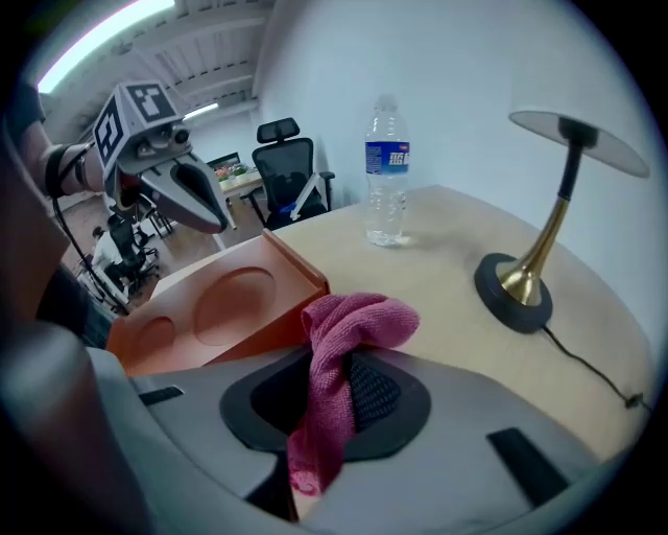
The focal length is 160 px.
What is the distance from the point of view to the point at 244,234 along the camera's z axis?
7.022 ft

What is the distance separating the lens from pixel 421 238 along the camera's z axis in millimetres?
271

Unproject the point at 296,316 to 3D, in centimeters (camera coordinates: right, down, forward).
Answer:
(-2.6, 3.8, 11.1)

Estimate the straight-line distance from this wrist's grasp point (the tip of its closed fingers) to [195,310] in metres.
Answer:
0.12

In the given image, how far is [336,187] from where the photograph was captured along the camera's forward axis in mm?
1292

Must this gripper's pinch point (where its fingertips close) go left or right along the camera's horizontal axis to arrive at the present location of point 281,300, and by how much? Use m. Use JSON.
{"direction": "left", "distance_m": 0.031}

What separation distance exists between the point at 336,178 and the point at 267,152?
612 mm

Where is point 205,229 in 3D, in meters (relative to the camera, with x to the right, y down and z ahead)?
(-0.137, -0.039, 0.141)

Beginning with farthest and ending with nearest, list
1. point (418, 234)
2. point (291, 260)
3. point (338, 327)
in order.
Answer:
point (418, 234), point (291, 260), point (338, 327)

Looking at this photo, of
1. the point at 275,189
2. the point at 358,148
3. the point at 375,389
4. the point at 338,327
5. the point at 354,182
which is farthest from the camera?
the point at 275,189

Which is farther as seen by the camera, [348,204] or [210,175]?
[348,204]

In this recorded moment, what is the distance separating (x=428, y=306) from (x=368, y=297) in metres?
0.11

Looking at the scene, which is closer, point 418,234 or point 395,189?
point 395,189

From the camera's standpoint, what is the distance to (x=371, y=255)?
0.827 feet

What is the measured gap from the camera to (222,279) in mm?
142

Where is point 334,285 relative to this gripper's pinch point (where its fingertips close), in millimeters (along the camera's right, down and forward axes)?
(11, -25, 108)

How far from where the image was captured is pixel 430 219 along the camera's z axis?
320mm

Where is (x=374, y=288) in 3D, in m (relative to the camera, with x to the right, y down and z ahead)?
(0.056, 0.031, 0.201)

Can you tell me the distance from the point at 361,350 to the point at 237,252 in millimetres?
173

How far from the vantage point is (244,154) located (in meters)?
3.02

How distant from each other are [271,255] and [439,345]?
19.9 cm

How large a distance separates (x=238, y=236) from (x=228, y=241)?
0.17m

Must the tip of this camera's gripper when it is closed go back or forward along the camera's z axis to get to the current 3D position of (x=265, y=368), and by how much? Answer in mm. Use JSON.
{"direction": "back", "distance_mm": 41}

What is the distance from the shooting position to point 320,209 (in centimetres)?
116.5

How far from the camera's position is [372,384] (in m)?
0.07

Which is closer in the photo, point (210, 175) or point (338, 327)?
point (338, 327)

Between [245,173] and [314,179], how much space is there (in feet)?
2.37
